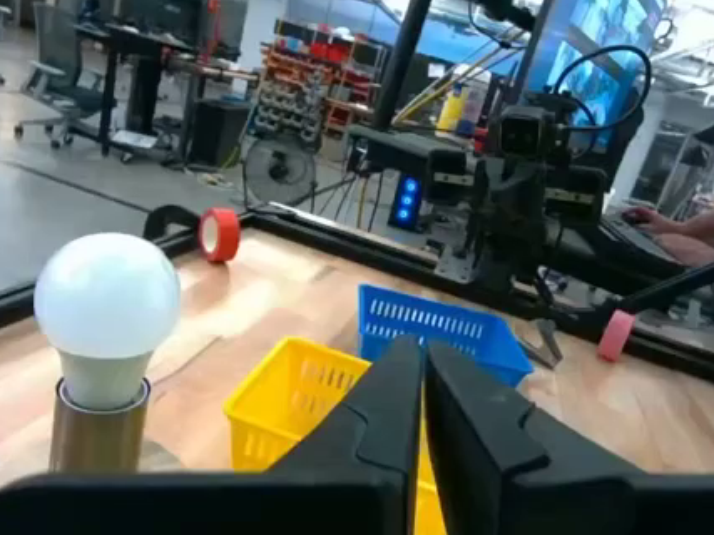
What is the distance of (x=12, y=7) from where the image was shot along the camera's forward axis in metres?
3.246

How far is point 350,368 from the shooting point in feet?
1.167

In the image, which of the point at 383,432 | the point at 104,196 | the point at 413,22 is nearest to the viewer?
the point at 383,432

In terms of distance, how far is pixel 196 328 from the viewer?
401mm

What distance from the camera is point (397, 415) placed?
72mm

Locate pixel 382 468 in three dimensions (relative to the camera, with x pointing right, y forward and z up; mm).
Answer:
(3, 57, -21)

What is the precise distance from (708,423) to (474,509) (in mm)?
494

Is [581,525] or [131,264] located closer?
[581,525]

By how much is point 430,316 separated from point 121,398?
0.984 ft

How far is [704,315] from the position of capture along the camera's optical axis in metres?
0.702

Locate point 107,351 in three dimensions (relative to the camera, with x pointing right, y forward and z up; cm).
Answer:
(-9.9, 21.7, -3.4)

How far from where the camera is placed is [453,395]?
0.080 meters

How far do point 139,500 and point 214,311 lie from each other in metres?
0.402

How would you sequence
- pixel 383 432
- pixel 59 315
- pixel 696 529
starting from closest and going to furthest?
pixel 696 529 → pixel 383 432 → pixel 59 315

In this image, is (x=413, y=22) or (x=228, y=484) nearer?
(x=228, y=484)

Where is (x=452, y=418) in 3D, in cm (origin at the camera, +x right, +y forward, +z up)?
(1.4, 7.9, -2.2)

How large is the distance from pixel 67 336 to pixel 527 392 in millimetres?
346

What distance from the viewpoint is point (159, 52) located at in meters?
2.902

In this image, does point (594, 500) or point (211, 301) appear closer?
point (594, 500)

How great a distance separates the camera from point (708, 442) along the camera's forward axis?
428 millimetres

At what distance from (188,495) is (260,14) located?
10.768 feet

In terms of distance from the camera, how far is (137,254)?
222mm

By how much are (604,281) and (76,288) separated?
671mm
